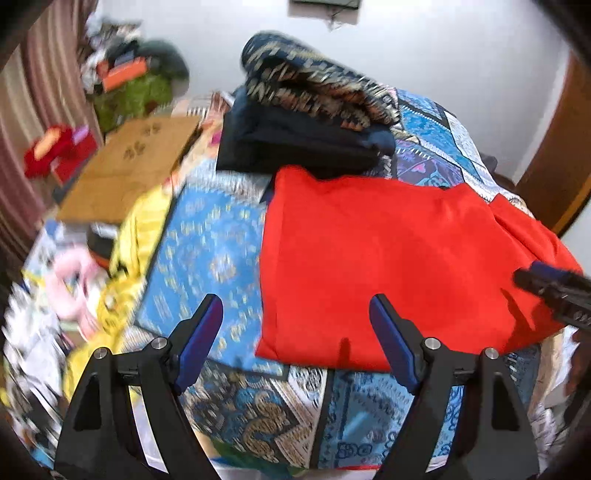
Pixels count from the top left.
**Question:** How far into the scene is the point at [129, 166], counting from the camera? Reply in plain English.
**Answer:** Estimated at 0.457 metres.

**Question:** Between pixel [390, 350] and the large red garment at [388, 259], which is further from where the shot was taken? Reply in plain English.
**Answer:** That's the large red garment at [388, 259].

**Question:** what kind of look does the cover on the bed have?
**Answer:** blue patchwork with ornate patterns

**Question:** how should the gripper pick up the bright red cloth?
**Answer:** pinch a fold and lift gently

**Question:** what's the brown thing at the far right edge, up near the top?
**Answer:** a wooden door

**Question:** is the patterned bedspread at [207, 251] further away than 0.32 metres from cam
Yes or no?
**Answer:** no

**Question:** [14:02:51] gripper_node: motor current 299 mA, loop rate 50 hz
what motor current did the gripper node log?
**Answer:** 299 mA

